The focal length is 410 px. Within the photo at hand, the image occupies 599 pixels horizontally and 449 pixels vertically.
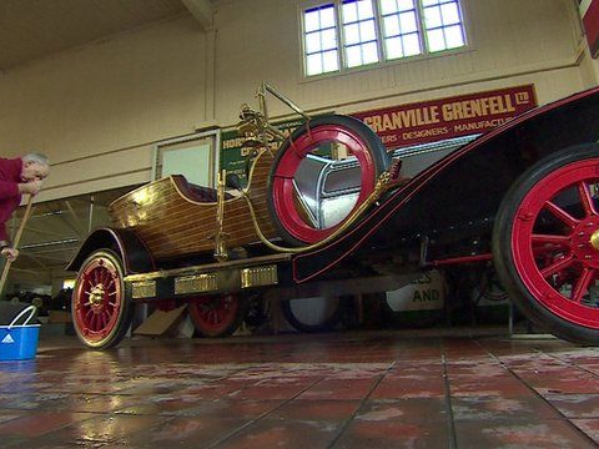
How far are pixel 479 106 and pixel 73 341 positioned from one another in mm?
6058

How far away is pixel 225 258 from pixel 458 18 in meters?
5.48

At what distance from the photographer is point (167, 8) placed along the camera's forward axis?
773 centimetres

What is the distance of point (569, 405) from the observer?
75 cm

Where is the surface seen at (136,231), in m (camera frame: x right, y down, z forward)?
(-1.31, 0.06, 3.42)

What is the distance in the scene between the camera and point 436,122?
5.63 metres

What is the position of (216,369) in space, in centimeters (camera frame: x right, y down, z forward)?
(-33, 57, 166)

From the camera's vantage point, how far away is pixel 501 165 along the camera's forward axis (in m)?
1.93

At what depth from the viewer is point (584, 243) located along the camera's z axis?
1539 millimetres

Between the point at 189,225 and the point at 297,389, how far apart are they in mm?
2174

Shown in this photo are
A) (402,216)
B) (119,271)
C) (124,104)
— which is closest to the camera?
(402,216)

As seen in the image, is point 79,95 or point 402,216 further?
point 79,95

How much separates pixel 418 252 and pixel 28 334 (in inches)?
94.2

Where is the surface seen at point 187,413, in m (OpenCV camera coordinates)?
(-0.24, 0.41, 0.90)

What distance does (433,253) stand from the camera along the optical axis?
2480 mm

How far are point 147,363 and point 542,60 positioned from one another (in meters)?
5.93

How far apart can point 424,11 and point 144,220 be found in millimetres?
5411

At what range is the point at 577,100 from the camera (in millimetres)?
1582

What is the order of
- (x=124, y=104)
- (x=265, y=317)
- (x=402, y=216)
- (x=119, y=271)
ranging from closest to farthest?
1. (x=402, y=216)
2. (x=119, y=271)
3. (x=265, y=317)
4. (x=124, y=104)

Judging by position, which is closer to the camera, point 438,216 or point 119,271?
point 438,216

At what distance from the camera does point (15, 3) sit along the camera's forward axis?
24.9 feet

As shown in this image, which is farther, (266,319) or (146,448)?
(266,319)

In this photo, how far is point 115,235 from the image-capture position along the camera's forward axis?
333cm
